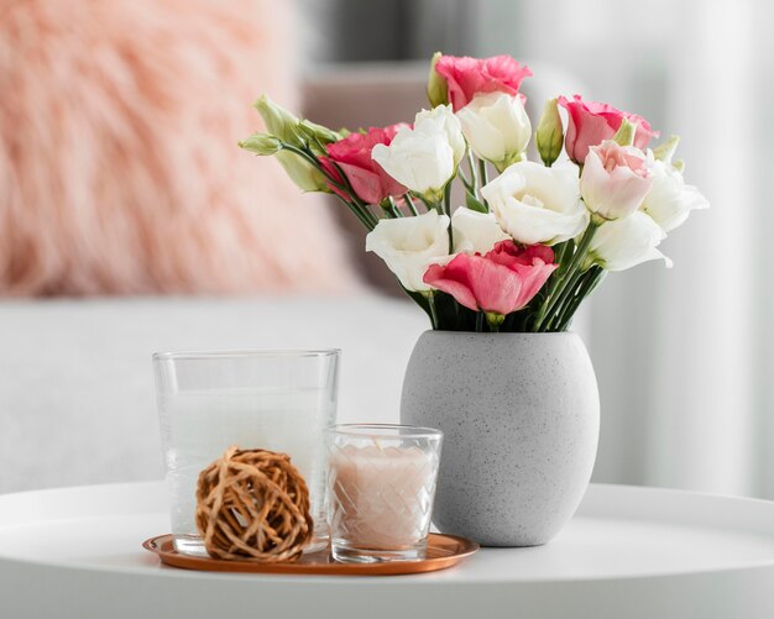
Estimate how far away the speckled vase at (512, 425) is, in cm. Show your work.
Endpoints: (500, 333), (500, 547)
Actual size ≈ 13.7 cm
Size in pixels = 547 - 333 = 214 px
Focal length ≈ 2450 px
Depth = focal length * actual size / size in pixels = 2450 * 13.7 / 214 = 156.8 cm
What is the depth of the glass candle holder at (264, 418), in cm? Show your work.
Endpoints: (202, 352), (202, 555)
Actual size ≈ 12.6 cm
Size in pixels = 555 - 352 = 203 px
Depth = focal length * actual size / size in pixels = 2450 * 12.6 / 203 = 152.1 cm
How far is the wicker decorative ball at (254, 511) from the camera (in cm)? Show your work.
Endpoints: (195, 504), (310, 504)
Actual size ≈ 6.8 cm
Size in pixels = 310 - 195 = 115 px
Depth = focal length * actual size / size in pixels = 2450 * 6.8 / 115 = 144.9 cm
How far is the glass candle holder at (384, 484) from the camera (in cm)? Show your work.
Endpoints: (379, 423), (379, 561)
Actual size ≈ 8.3 cm
Size in pixels = 561 - 423 = 138 px
Depth = focal length * actual size / size in pixels = 2450 * 8.3 / 138 = 147.4 cm
